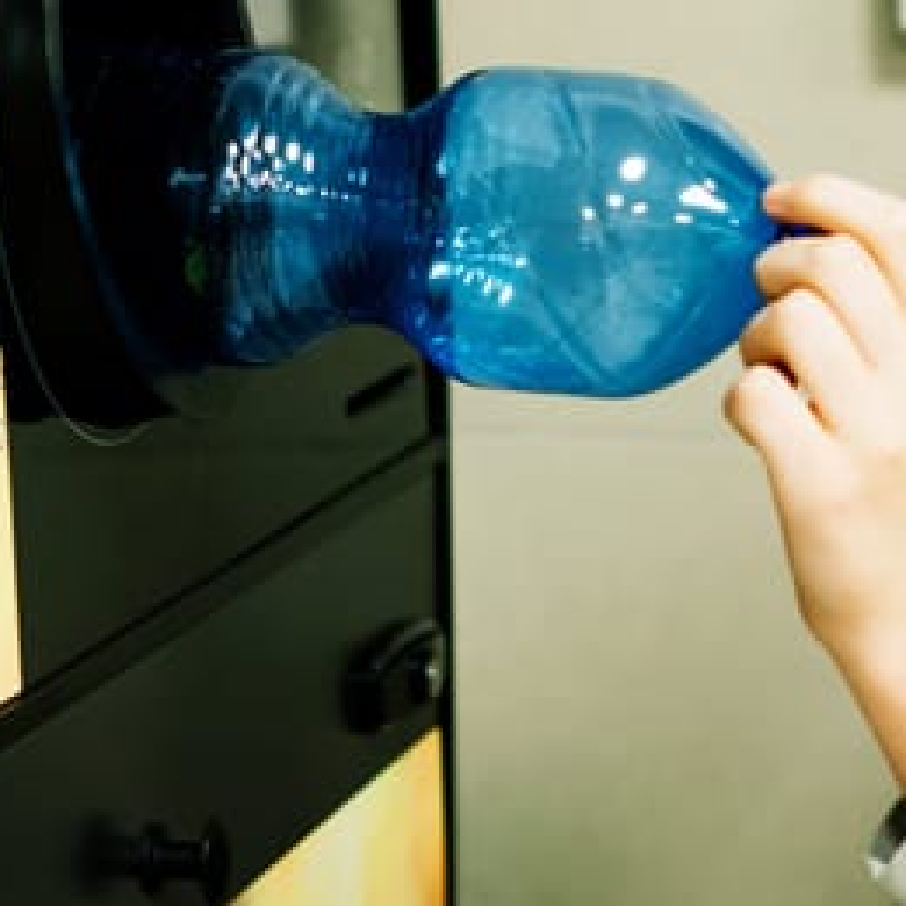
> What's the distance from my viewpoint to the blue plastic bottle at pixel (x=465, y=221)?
Approx. 1.37 metres
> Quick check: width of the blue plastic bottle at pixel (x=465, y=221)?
Approx. 0.09 metres
